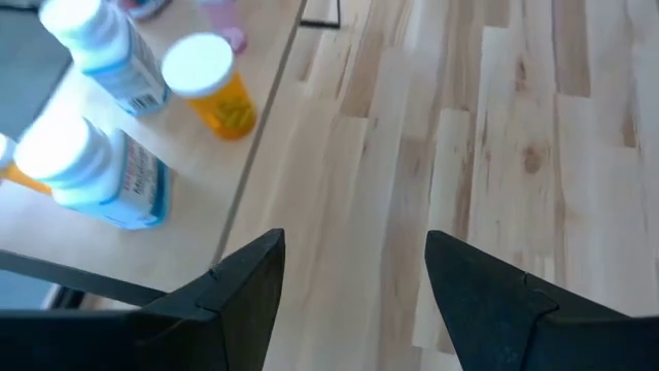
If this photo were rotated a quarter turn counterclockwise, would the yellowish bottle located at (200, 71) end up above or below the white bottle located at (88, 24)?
above

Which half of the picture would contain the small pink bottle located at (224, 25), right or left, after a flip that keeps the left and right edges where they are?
left

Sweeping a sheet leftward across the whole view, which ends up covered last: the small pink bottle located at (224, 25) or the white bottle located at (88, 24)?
the white bottle

